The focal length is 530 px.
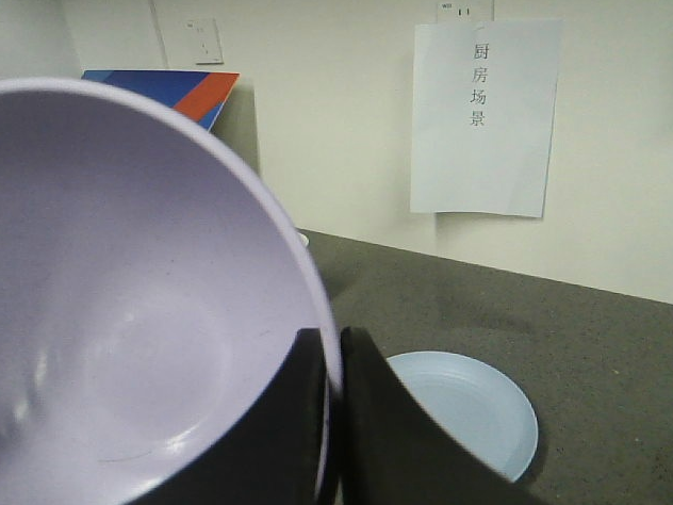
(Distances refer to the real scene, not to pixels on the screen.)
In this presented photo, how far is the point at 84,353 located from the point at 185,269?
43mm

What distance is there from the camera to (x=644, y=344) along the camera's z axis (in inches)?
28.20

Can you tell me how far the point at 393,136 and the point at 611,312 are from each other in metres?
0.449

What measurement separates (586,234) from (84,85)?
2.739ft

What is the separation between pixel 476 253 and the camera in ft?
3.097

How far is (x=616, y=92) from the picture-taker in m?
0.713

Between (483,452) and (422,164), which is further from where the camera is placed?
(422,164)

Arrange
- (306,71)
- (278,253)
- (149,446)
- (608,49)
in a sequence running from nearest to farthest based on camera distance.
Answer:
(278,253)
(149,446)
(608,49)
(306,71)

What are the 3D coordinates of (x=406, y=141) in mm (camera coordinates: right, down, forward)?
(124, -198, 926)

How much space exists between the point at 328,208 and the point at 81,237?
0.939 m

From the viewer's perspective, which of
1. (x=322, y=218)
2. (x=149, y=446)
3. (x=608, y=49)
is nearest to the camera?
(x=149, y=446)

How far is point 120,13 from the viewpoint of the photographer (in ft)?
3.841

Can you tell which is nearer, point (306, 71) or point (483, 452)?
point (483, 452)

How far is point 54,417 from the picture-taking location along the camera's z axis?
165 mm

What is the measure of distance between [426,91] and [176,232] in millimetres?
721

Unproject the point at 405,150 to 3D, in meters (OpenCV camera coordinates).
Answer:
(0.124, -0.182, 0.934)

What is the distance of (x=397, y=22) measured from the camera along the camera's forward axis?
0.836 meters

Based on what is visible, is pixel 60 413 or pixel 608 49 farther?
pixel 608 49

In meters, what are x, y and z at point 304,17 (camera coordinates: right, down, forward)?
(-0.057, -0.417, 0.924)

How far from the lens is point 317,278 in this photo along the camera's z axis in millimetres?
117

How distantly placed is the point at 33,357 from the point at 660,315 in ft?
2.707

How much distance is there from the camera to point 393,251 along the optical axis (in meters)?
1.037

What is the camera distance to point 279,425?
0.256 ft
